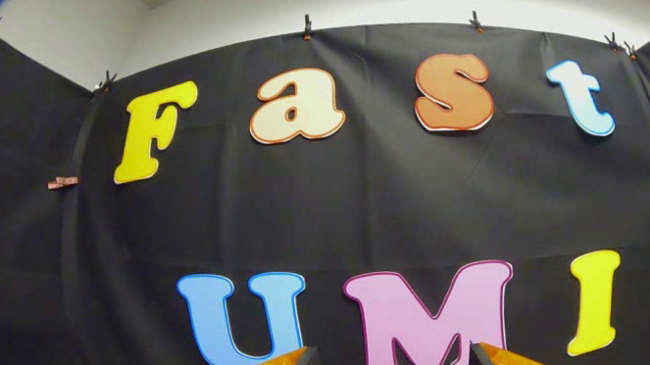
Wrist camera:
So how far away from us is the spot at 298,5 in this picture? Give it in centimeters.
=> 126.6 centimeters
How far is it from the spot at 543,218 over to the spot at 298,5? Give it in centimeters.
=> 138.3 centimeters
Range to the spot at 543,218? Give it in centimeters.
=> 57.4 centimeters
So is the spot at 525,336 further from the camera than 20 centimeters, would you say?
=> yes
